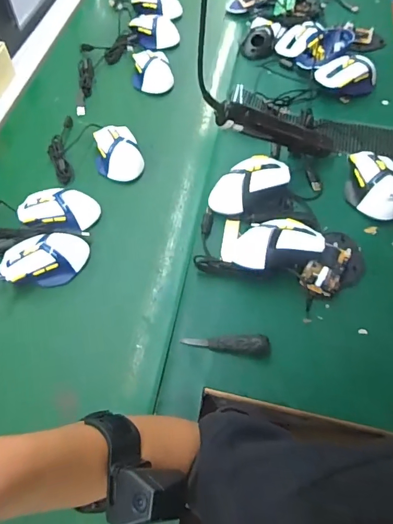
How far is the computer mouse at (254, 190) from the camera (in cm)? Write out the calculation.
Endpoints: (207, 199), (291, 176)
True span: about 12.3 cm
Span in the image = sqrt((291 - 207)^2 + (199 - 176)^2) = 87 px
Focal length: about 410 px
Distance = focal length * true span / span in the image = 410 * 12.3 / 87 = 58.0 cm
